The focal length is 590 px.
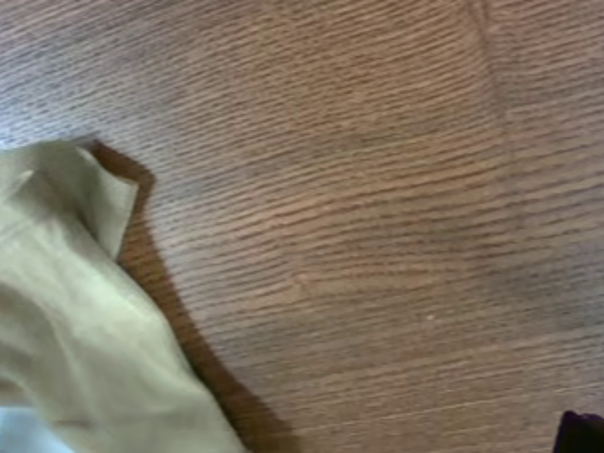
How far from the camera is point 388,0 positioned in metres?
0.18

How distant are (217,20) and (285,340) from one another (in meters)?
0.11

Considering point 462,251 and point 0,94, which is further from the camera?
point 0,94

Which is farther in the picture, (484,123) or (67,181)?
(67,181)

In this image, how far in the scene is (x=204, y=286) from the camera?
0.673 ft

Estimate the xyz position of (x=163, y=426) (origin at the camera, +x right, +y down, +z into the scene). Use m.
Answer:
(-0.046, 0.067, 0.194)

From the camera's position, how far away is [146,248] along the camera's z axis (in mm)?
207

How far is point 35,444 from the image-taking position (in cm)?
20.4

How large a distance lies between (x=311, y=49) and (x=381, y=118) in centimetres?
3.1

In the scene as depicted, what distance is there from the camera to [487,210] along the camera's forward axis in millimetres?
183

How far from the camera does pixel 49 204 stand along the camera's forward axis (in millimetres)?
197

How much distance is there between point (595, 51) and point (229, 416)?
168mm

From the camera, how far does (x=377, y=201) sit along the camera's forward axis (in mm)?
189

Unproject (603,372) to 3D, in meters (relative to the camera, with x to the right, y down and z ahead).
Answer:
(0.095, 0.046, 0.185)

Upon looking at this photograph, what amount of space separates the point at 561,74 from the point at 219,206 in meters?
0.11

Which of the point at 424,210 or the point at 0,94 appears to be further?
the point at 0,94

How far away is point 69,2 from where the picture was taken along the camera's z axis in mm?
197

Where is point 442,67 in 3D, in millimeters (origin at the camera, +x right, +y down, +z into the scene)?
(43, -48, 179)

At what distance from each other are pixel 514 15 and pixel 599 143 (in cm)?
4.5

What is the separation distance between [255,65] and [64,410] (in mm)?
133

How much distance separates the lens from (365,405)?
0.661 feet
